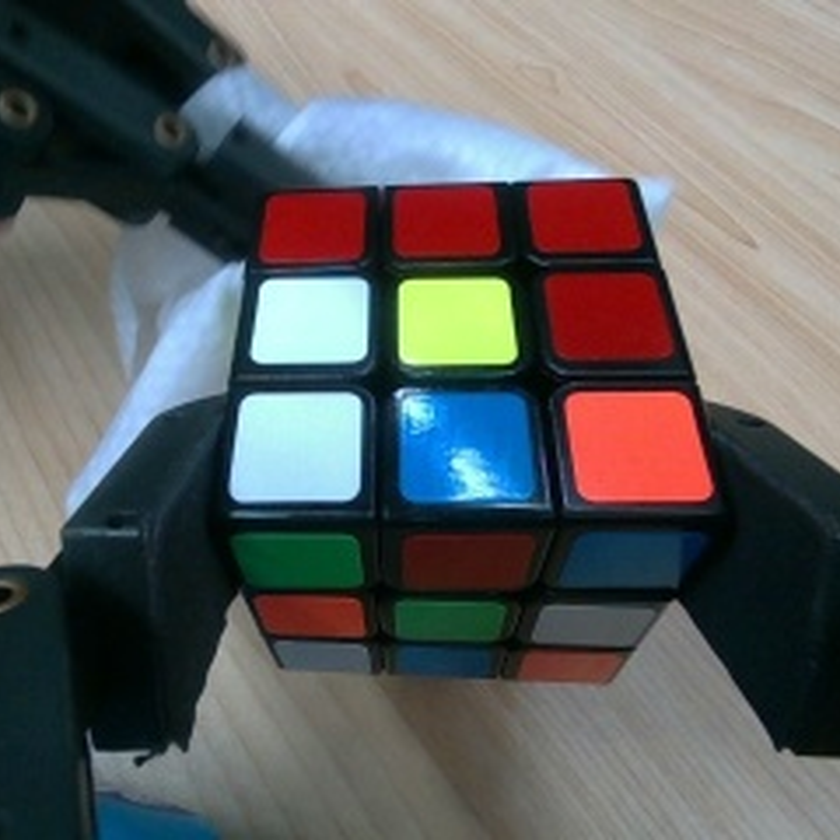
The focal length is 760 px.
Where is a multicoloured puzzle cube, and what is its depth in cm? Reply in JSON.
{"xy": [474, 505], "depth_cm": 7.1}
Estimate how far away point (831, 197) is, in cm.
24.2
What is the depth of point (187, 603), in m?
0.069
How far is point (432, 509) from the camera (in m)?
0.071
